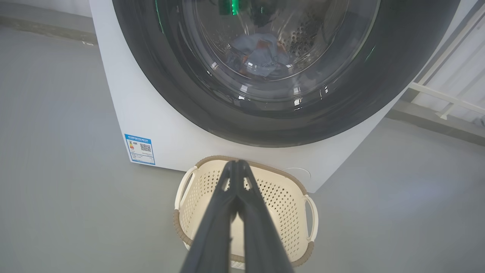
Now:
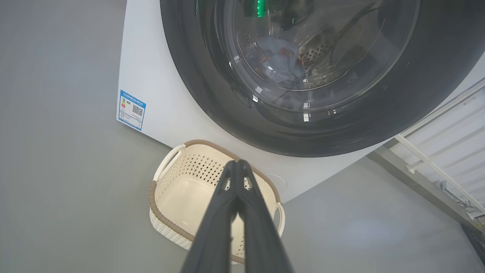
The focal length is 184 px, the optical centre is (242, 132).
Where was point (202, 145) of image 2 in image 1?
[213, 161]
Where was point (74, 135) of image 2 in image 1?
[96, 188]
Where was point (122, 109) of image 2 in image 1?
[132, 151]
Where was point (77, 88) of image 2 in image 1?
[88, 144]
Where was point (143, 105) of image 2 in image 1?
[148, 141]
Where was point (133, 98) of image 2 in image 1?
[137, 137]
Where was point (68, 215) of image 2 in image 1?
[110, 264]
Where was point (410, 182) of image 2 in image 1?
[446, 129]
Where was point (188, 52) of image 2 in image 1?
[167, 78]
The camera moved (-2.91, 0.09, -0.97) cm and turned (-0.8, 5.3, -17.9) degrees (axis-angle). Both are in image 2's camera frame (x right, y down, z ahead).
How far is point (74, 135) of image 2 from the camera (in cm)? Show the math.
Same point in image 1: (96, 188)
Lens distortion: too large to triangulate
Estimated depth ≈ 42.2 cm
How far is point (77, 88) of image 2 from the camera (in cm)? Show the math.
Same point in image 1: (88, 144)
Lens distortion: too large to triangulate
Estimated depth ≈ 49.7 cm
